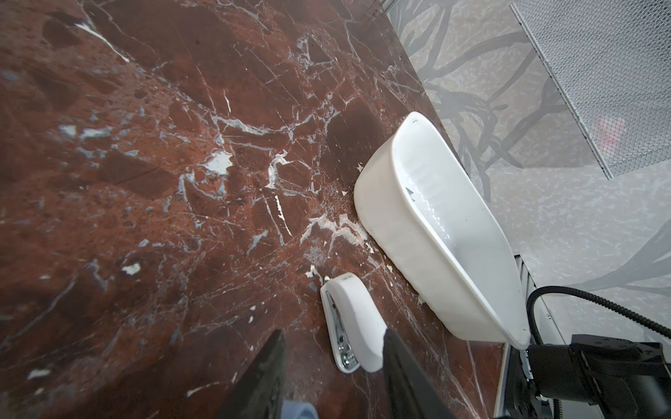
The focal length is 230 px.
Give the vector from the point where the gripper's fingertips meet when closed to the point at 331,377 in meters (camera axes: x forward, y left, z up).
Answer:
(0.068, 0.002, -0.058)

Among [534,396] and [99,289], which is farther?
[534,396]

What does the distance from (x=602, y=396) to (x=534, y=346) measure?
7.9 centimetres

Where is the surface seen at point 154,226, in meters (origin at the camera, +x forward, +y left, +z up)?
(0.127, 0.097, -0.009)

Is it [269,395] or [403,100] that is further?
[403,100]

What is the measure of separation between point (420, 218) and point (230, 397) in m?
0.160

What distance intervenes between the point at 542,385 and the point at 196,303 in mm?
445

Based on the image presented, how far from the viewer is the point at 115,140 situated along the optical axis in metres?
0.129

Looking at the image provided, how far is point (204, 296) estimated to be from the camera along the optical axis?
0.429 ft

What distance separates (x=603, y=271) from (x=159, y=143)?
2.636 feet

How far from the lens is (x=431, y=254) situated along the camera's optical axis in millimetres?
203

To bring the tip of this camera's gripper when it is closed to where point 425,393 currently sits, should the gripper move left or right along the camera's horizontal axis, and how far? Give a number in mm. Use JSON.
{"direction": "right", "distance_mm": 25}

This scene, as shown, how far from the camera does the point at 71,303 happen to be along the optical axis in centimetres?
9.9

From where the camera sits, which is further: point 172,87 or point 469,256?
point 469,256

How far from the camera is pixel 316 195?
0.213 m

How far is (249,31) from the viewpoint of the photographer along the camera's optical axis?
23.4cm

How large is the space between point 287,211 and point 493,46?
0.641m

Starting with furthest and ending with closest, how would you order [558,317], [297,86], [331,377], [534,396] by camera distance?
1. [558,317]
2. [534,396]
3. [297,86]
4. [331,377]

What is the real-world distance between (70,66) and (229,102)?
0.085 metres

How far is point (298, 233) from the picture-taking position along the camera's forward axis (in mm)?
187

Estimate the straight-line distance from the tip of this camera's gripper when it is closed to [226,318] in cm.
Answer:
7.3

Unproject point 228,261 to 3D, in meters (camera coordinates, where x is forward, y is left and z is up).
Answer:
(0.145, 0.066, -0.031)

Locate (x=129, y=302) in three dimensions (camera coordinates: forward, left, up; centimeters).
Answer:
(11.1, 9.6, -4.1)

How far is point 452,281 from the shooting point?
0.210 m

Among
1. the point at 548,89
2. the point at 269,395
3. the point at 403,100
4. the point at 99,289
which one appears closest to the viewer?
the point at 269,395

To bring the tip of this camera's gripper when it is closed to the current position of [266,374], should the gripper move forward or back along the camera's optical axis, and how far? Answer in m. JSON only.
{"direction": "back", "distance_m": 0.024}

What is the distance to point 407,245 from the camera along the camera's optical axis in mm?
214
